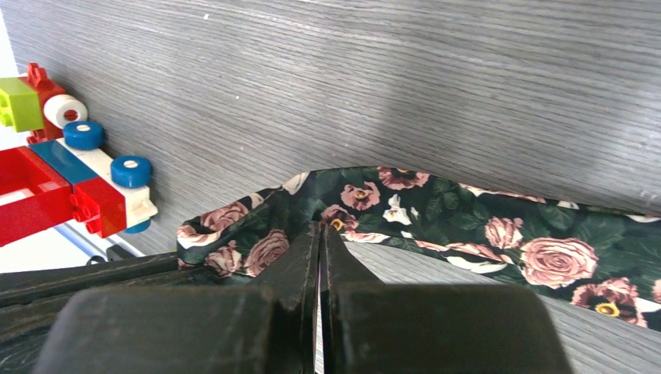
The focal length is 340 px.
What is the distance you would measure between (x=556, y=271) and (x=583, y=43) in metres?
0.077

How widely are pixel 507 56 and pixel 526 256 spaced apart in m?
0.072

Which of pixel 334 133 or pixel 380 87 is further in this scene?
pixel 334 133

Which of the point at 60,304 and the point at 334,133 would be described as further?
the point at 334,133

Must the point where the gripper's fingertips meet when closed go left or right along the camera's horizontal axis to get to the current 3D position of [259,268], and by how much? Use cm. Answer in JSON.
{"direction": "left", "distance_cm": 2.2}

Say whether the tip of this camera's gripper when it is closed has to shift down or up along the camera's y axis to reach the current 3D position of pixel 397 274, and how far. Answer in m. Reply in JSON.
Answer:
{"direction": "down", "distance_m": 0.026}

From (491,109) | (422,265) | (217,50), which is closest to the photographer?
(491,109)

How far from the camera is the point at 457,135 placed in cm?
13.6

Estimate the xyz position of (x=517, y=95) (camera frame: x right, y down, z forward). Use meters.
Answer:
(0.069, -0.035, 0.120)

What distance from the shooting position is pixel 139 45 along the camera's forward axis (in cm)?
22.0

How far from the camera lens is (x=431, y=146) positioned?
0.143m

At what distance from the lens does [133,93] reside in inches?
9.56

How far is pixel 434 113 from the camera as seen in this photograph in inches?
5.43

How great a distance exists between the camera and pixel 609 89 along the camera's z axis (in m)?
0.107

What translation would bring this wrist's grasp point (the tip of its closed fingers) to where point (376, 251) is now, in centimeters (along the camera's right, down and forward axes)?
(3.0, 1.4, 2.8)

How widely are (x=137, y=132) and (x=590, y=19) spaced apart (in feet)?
0.899

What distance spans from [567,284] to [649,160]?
0.048 metres

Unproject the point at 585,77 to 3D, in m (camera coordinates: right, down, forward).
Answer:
(0.085, -0.037, 0.109)

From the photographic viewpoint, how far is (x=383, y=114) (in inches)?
5.88

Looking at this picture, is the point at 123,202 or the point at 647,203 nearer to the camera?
the point at 647,203

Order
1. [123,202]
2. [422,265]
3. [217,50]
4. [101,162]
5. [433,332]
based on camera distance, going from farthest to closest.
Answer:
[101,162]
[123,202]
[217,50]
[422,265]
[433,332]

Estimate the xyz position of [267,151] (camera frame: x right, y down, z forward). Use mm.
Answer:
(-34, -23, 194)

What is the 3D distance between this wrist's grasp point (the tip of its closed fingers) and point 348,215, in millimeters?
15

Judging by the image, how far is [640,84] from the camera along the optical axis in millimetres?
103

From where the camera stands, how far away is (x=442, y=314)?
1.29 inches

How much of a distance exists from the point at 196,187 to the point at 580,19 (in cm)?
22.6
